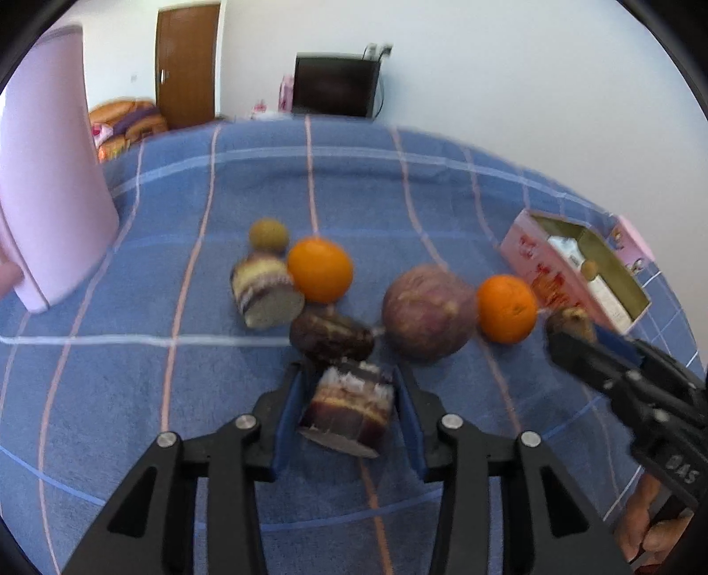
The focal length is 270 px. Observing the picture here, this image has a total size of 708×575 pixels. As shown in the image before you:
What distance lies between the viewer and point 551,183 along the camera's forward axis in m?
0.292

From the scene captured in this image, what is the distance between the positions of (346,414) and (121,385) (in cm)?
11.7

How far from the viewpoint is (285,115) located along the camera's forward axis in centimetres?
160.5

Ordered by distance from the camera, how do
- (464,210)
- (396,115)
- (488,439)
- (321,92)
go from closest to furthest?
1. (488,439)
2. (464,210)
3. (396,115)
4. (321,92)

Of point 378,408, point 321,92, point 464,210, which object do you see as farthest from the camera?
point 321,92

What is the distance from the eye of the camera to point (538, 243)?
7.34 inches

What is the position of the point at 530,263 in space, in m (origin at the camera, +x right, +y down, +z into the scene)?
(0.163, -0.035, 0.198)

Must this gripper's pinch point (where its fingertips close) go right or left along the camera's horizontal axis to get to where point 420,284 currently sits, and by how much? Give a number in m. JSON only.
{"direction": "right", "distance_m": 0.034}

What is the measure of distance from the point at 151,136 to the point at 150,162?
2.926 meters

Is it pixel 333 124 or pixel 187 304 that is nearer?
pixel 187 304

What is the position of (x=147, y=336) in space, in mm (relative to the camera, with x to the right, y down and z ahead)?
(-111, 19, 121)

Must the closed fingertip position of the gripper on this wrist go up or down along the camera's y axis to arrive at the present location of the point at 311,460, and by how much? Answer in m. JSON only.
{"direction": "down", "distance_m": 0.032}

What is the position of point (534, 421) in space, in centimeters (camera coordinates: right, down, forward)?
(11.2, 7.1, 12.1)

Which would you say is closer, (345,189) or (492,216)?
(345,189)

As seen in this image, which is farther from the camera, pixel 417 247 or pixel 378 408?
pixel 417 247

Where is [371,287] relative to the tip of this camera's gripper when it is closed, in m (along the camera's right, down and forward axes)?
(0.017, -0.044, 0.042)

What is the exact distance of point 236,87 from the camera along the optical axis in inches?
91.14

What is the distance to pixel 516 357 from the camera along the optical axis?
0.151 m

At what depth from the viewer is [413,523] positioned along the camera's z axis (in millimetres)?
84

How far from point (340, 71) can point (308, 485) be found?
1.747 metres

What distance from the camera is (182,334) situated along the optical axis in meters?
0.127

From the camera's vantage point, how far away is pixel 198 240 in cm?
17.7

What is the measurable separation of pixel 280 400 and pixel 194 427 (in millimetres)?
52

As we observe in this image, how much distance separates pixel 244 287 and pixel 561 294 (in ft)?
0.751

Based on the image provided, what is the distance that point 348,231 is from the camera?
0.681ft

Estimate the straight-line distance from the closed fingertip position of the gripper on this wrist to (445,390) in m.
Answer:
0.054

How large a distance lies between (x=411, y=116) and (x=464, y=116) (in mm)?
316
